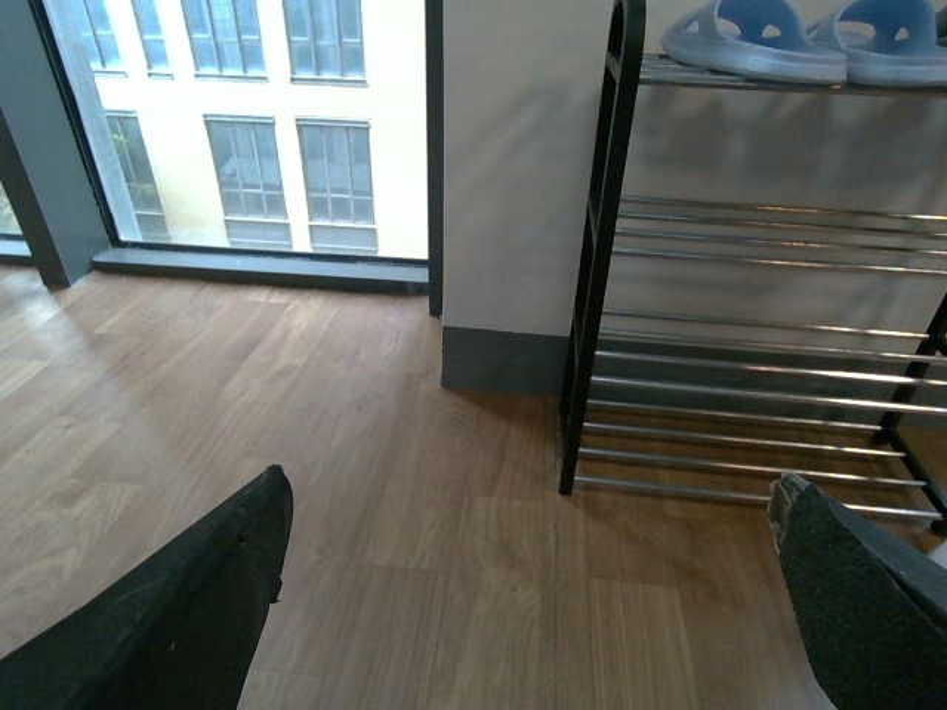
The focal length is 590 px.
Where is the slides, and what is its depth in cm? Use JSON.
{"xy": [770, 58], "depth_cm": 48.9}
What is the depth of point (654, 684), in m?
0.572
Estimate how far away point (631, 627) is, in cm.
62.0
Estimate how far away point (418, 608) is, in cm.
63.3
